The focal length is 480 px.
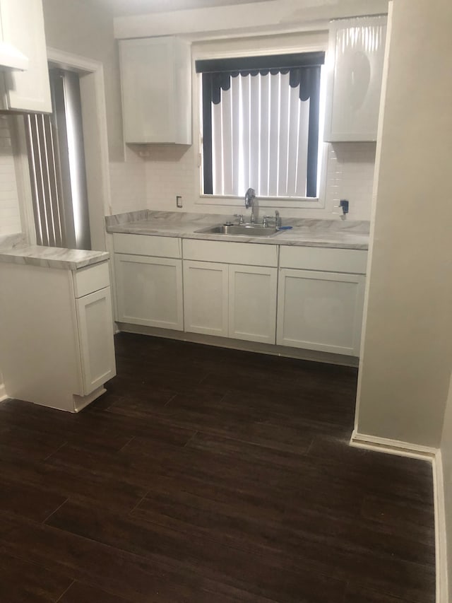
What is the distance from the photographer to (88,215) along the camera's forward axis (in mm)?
4195

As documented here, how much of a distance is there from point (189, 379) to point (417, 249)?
1.75m

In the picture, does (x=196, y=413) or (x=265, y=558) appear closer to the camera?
(x=265, y=558)

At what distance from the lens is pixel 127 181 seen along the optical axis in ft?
13.7

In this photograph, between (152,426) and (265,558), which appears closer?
(265,558)

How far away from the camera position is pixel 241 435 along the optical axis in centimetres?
266

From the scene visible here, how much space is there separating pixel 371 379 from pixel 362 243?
1.09 m

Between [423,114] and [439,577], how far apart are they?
6.10ft

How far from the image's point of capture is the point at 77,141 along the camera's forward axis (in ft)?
13.5

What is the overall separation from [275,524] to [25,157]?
2.53m

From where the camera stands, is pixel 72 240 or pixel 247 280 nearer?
pixel 247 280

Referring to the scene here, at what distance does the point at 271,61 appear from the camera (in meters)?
3.73

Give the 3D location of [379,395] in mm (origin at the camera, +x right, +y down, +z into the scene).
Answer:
(798, 488, 2502)

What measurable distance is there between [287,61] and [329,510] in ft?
10.4

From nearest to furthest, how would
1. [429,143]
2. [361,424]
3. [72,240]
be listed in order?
[429,143] < [361,424] < [72,240]

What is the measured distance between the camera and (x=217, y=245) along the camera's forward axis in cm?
366

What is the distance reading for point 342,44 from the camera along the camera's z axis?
10.6 ft

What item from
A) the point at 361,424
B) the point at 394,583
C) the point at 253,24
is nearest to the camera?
the point at 394,583

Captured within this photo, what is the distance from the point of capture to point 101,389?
312 cm

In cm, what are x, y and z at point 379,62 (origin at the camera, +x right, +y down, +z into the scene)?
(101, -157, 316)

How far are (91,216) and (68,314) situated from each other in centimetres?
151

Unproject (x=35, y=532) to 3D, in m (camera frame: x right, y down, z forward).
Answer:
(-0.78, 0.94, 1.97)

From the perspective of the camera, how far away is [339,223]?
3.82 m
